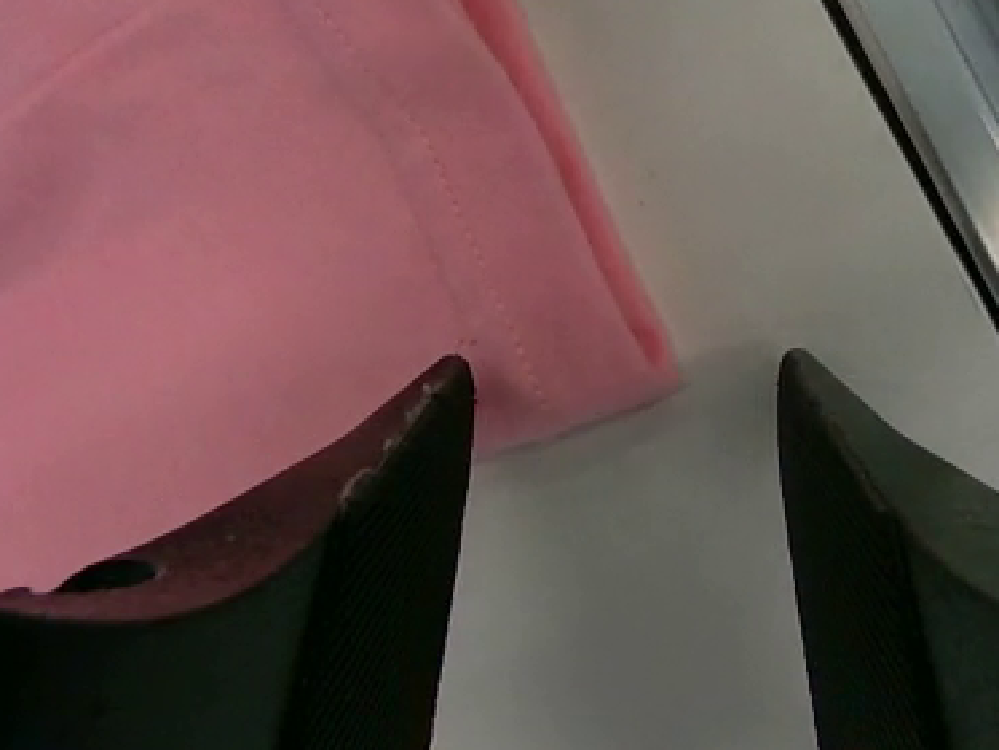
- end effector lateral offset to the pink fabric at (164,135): left by 73 mm
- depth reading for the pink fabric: 170 mm
